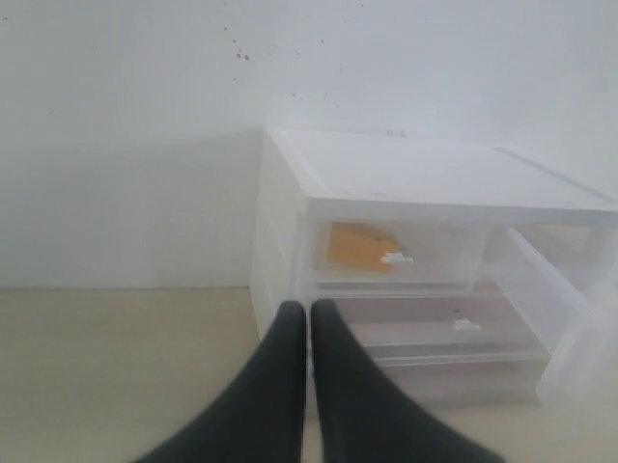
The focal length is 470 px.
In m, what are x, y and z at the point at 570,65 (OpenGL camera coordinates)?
(0.338, 0.187, -0.617)

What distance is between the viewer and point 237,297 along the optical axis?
0.622 m

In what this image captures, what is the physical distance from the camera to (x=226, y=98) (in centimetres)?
53.6

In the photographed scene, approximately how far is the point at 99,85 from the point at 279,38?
0.646 feet

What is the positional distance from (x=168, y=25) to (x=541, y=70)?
457 mm

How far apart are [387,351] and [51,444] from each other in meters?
0.295

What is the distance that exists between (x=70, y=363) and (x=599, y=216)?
515 mm

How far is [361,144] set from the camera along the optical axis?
552mm

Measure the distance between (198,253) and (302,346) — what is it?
531 mm

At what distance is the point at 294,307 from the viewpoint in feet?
0.367

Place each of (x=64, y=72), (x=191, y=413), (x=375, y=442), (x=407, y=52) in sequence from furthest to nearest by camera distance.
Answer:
(x=407, y=52), (x=64, y=72), (x=191, y=413), (x=375, y=442)

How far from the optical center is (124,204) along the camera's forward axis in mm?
558

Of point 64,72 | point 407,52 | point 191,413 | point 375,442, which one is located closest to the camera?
point 375,442

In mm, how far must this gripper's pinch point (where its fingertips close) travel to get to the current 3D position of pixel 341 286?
299

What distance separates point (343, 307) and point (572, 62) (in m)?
0.455

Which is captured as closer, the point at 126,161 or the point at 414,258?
the point at 414,258

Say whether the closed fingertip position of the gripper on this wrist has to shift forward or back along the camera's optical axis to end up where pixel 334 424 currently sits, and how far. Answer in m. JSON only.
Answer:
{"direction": "back", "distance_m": 0.052}

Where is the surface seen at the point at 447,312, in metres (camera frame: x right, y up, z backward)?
(0.137, -0.100, -0.466)

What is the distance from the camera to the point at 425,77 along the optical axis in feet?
1.903

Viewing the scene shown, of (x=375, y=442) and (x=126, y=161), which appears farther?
(x=126, y=161)

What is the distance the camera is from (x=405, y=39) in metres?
0.555

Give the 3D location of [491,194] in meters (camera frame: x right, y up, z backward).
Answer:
(0.169, 0.015, -0.440)

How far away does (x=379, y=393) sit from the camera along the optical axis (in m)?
0.075

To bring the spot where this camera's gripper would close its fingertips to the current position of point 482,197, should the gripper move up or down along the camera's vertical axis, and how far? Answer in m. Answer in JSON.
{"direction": "up", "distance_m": 0.043}

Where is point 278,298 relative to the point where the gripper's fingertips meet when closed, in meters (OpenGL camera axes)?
(-0.029, -0.053, -0.336)

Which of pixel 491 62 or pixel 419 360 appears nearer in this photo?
pixel 419 360

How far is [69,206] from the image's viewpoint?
54.6cm
